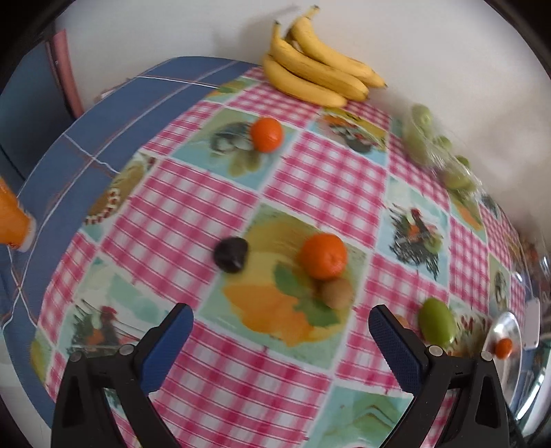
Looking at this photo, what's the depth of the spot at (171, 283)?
15.5 centimetres.
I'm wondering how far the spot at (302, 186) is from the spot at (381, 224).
9.5 centimetres.
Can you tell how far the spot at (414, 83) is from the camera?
25.2 centimetres.
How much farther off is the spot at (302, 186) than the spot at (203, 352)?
7.5 centimetres.
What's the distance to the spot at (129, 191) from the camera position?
18.1 centimetres.
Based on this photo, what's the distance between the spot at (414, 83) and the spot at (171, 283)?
48.7 centimetres.
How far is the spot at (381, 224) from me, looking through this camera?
21.1 centimetres.
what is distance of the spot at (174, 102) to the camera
25.3 centimetres.
